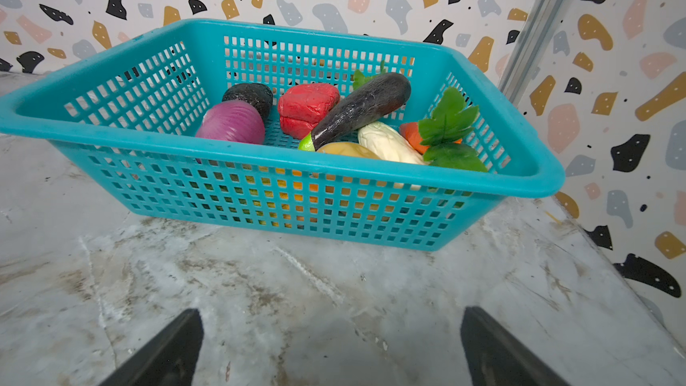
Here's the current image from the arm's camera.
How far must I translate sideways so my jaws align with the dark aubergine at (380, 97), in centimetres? The lateral offset of the dark aubergine at (380, 97) from the gripper fingertips is 5 centimetres right.
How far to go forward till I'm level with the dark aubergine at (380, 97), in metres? Along the gripper's pointing direction, the dark aubergine at (380, 97) lies ahead of the fingertips by 0.22 metres.
